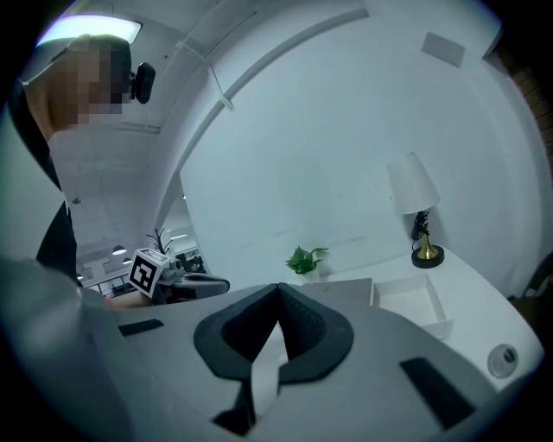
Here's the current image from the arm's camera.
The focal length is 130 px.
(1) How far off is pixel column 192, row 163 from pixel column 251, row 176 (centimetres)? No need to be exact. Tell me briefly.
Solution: As the crow flies, pixel column 251, row 176 to pixel column 192, row 163 is 86 centimetres.
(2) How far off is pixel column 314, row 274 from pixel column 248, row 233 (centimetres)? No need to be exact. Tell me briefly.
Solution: As the crow flies, pixel column 248, row 233 to pixel column 314, row 274 is 51 centimetres.
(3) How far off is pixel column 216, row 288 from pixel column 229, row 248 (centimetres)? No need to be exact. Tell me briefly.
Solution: As the crow flies, pixel column 229, row 248 to pixel column 216, row 288 is 83 centimetres.
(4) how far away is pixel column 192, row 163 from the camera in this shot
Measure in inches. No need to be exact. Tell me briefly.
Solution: The camera is separated from pixel column 192, row 163 by 45 inches.
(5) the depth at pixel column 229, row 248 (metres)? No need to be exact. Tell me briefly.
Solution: Seen from the camera, pixel column 229, row 248 lies at a depth of 1.01 metres.
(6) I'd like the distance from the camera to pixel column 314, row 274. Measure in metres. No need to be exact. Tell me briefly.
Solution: Pixel column 314, row 274 has a depth from the camera of 0.55 metres.
